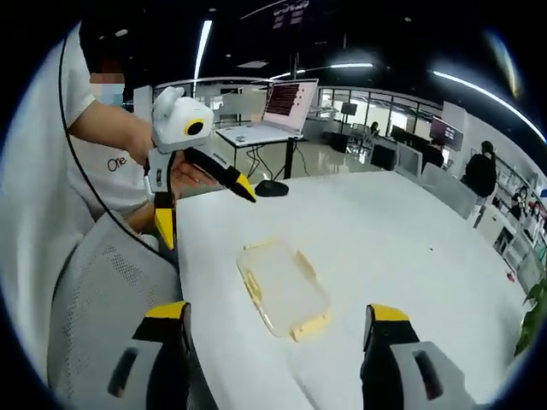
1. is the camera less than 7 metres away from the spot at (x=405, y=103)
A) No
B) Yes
B
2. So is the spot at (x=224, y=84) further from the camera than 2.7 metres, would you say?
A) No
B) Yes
B
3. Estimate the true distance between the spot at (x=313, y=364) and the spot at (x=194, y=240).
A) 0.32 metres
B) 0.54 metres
A
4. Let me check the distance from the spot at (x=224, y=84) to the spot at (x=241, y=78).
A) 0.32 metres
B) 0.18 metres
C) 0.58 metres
C
